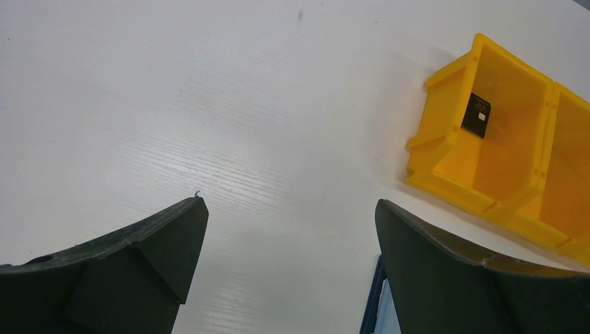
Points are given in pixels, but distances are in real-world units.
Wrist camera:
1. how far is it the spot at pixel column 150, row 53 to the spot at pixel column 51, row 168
0.14 m
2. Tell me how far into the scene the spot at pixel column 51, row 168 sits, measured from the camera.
0.26 m
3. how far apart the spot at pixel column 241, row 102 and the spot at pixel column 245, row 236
0.14 m
